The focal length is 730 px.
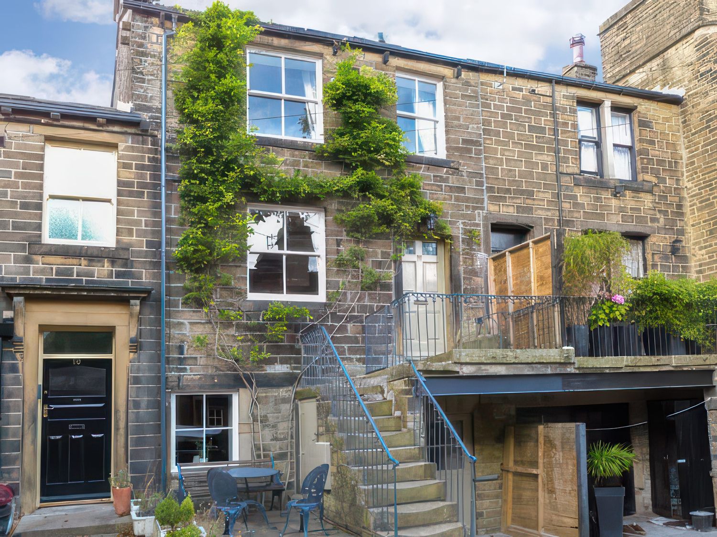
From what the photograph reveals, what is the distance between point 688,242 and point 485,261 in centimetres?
481

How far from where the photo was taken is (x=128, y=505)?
9.45 m

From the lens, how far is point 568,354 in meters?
10.6

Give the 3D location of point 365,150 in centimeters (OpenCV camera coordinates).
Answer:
(11, -195, 1201)

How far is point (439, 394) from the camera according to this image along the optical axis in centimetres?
988

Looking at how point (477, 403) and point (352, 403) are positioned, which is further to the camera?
point (477, 403)

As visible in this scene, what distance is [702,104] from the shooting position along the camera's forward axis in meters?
14.5

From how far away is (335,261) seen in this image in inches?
464

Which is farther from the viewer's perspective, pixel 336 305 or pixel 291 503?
pixel 336 305

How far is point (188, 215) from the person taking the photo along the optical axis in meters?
11.0

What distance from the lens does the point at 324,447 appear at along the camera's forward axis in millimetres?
9539

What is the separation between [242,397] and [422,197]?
449 centimetres

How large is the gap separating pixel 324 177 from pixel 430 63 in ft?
10.4

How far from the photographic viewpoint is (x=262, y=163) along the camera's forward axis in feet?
37.8

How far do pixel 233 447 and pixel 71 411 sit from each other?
2.33 meters

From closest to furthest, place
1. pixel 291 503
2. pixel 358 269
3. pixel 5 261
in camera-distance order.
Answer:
pixel 291 503 < pixel 5 261 < pixel 358 269

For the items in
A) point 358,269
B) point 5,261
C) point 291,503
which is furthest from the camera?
point 358,269

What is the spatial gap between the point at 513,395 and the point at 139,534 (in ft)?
20.7

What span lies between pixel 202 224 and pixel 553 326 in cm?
551

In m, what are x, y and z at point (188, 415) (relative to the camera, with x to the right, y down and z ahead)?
(-2.50, 2.15, 10.73)

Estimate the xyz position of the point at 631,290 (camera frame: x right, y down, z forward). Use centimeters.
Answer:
(443, 36, 1186)

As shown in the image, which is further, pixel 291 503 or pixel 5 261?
pixel 5 261

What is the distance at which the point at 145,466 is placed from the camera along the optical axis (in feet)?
33.1
